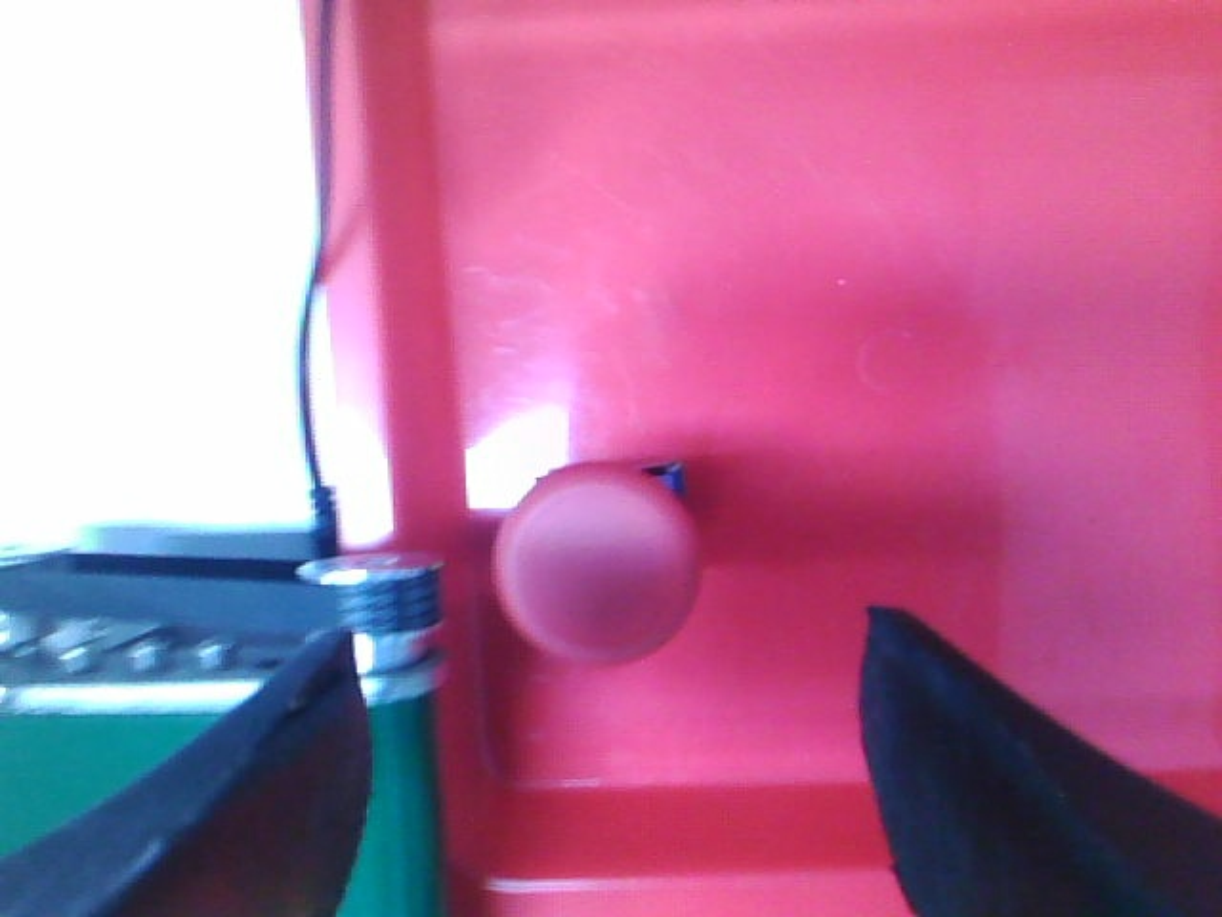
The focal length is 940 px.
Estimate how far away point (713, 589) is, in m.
0.24
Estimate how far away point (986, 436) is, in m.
0.24
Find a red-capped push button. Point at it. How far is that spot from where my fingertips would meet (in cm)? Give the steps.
Where the fingertips would meet: at (628, 694), depth: about 11.7 cm
Red-capped push button: at (596, 558), depth: about 17.1 cm
Ahead = object depth - fingertip depth = 17.1 - 11.7 = 5.4 cm
Right of the fingertips: about -0.4 cm
Down from the fingertips: about -1.0 cm
Straight-line distance = sqrt(ahead^2 + right^2 + down^2) = sqrt(5.4^2 + (-0.4)^2 + (-1.0)^2) = 5.5 cm
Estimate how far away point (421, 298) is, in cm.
23.5
